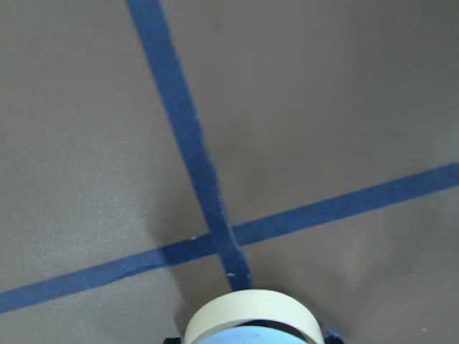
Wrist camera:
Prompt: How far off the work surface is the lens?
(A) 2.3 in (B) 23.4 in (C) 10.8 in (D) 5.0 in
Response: D

